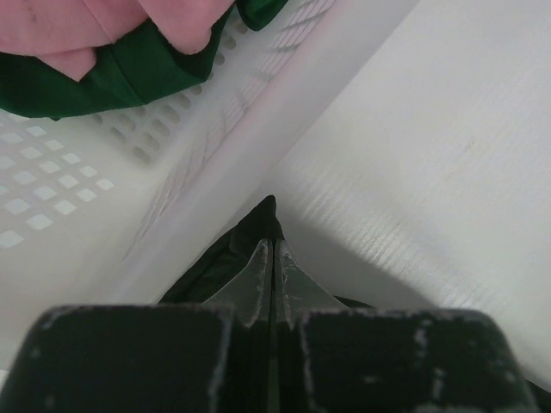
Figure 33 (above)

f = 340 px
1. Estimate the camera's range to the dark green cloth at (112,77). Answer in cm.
16 cm
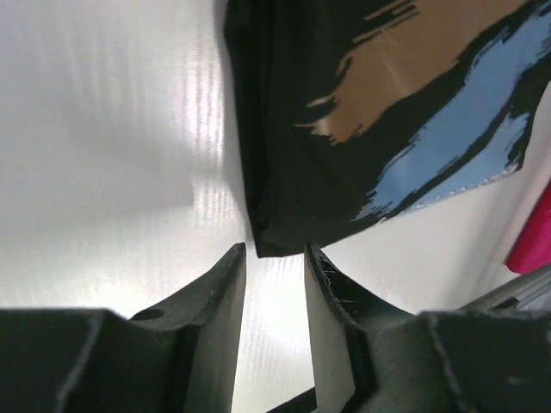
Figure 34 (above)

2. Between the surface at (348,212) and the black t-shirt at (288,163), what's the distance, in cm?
5 cm
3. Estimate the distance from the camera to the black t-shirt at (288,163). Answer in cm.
15 cm
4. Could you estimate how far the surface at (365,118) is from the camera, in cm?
15 cm
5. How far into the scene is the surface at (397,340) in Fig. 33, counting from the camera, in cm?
3 cm
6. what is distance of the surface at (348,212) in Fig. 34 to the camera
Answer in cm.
17 cm
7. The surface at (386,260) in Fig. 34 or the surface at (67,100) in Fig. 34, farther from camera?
The surface at (386,260) in Fig. 34
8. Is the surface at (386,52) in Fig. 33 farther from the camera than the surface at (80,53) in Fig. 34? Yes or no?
Yes
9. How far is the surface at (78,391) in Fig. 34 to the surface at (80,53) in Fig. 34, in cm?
12 cm
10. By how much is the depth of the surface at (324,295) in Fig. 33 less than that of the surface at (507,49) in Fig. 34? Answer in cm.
10 cm
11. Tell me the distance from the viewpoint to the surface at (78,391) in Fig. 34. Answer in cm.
3 cm
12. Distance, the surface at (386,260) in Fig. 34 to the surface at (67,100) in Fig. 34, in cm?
25 cm
